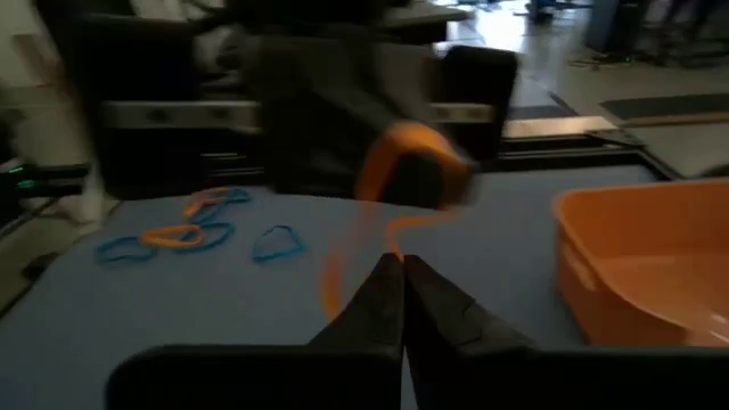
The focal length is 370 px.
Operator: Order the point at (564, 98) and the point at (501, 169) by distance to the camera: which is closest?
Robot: the point at (501, 169)
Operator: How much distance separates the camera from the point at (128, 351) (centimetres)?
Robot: 31.7 centimetres
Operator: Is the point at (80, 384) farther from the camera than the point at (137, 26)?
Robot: yep
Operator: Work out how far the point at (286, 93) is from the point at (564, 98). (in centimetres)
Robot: 336.1 centimetres
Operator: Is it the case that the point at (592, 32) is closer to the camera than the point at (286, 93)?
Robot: nope
